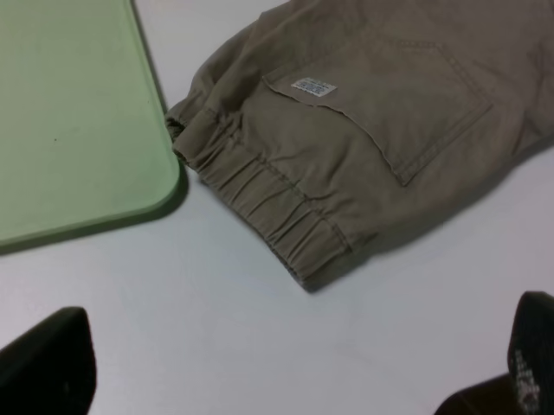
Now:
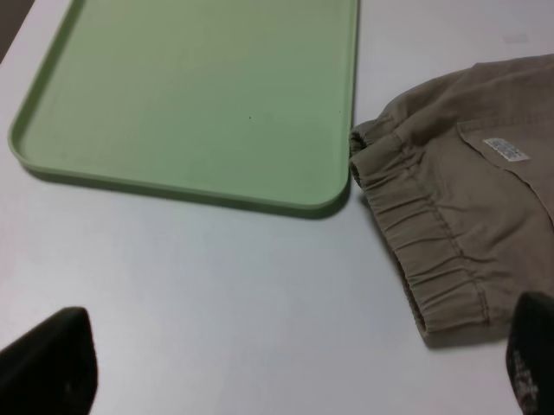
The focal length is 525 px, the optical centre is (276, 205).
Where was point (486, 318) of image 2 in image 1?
[347, 246]
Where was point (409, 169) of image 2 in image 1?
[232, 137]
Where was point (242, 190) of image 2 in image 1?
[76, 217]
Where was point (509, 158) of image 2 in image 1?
[318, 94]
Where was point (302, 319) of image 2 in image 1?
[184, 319]
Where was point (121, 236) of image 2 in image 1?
out of view
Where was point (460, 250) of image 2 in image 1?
[303, 195]
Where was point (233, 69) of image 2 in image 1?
[19, 95]
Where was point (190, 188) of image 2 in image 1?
[17, 236]
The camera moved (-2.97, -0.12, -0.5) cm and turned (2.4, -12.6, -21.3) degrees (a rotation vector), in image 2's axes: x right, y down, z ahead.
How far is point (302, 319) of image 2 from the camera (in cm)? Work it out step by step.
Match in image 1: (184, 319)
Lens distortion: small
With the camera's turn undone = (184, 319) rotated by (-2.4, 12.6, 21.3) degrees = (259, 319)
Shift in x = 259 - 302 = -43 px
Pixels from centre = 259 - 276 = -17 px
Depth = (focal length × move right - pixels from centre × move ahead) / shift = (525 × (-2.97) - (-17) × (-0.5)) / (-43) = (-1559.25 - 8.5) / (-43) = -1567.75 / (-43) = 36.5 cm
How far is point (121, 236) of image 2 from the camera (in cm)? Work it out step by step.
Match in image 1: out of view, so can't triangulate
Depth ≈ 39.1 cm
